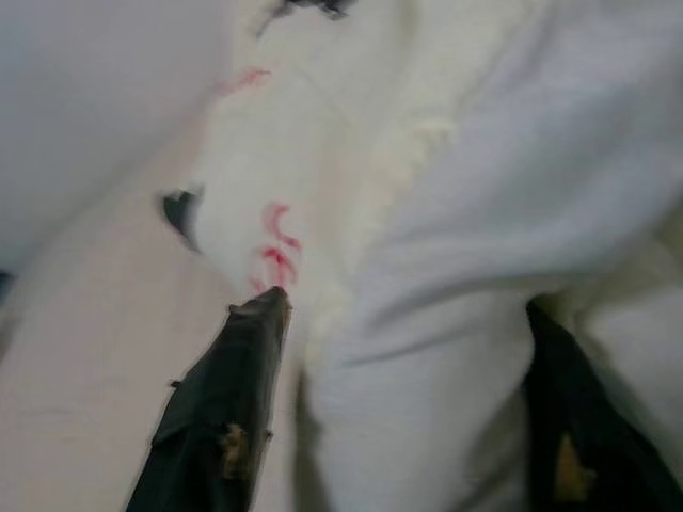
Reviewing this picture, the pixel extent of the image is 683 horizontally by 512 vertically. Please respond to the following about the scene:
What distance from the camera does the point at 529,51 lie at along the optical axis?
7.8 centimetres

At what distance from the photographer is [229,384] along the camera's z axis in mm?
73

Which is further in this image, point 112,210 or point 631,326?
point 112,210

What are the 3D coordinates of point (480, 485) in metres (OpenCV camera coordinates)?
(0.024, 0.039, 0.073)

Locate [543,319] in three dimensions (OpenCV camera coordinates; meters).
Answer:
(0.034, 0.011, 0.074)

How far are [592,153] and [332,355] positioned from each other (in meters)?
0.060

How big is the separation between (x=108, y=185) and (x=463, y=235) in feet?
2.948

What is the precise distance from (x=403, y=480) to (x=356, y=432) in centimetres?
1.2

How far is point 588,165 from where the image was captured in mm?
74

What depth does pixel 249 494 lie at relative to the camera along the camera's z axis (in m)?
0.067

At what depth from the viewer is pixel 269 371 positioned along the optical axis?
0.082m

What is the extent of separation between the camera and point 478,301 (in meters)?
0.074

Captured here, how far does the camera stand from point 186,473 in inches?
2.42

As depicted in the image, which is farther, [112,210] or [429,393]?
[112,210]

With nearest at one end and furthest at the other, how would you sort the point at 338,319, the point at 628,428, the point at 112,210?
the point at 628,428, the point at 338,319, the point at 112,210

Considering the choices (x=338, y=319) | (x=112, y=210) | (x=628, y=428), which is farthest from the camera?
(x=112, y=210)

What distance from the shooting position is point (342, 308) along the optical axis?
9.1 cm

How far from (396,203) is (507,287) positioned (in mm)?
26

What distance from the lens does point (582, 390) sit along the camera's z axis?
0.231 feet

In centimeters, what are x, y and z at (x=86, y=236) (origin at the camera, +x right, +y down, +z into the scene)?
(-47.0, -3.0, 80.9)

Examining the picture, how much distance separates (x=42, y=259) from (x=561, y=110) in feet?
3.497
